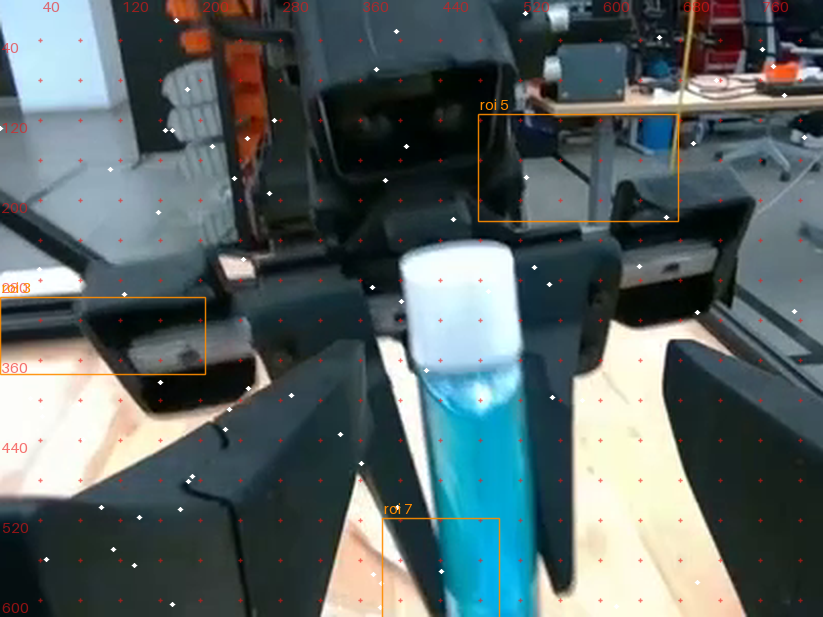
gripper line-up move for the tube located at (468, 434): 0.7 centimeters to the left; 2.3 centimeters down
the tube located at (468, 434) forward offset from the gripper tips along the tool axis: 1.3 centimeters
